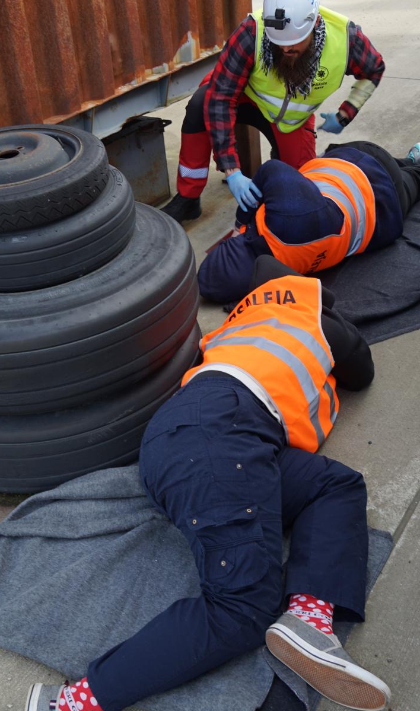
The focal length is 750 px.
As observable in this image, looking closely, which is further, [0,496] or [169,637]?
[0,496]

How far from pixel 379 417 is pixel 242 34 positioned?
2.07m

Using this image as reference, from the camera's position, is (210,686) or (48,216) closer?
(210,686)

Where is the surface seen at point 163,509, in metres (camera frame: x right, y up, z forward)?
(-0.14, -0.45, 2.21)

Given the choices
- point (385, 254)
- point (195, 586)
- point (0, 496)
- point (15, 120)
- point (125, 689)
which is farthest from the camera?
point (385, 254)

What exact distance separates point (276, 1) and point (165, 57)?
0.69 m

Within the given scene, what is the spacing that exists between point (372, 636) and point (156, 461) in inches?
29.5

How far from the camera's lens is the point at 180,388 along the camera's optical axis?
2.47 metres

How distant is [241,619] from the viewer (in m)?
1.91

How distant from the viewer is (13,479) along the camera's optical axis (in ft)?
8.26

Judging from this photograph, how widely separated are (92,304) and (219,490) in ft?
2.39

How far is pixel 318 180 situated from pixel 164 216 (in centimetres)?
90

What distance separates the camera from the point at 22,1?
2.97 metres

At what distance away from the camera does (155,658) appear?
1.87 m

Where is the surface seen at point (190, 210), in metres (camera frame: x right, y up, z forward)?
(-0.12, 0.86, 4.42)

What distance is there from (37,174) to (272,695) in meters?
1.68

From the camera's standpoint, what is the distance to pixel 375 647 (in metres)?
2.05

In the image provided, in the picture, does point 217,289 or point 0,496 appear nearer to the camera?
point 0,496

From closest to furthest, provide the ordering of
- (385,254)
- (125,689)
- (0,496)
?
(125,689)
(0,496)
(385,254)

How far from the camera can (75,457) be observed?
249 cm

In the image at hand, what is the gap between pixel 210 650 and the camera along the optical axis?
1.89 metres

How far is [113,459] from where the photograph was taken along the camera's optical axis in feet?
8.44

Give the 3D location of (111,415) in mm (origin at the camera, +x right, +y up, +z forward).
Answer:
(-329, -200, 2494)
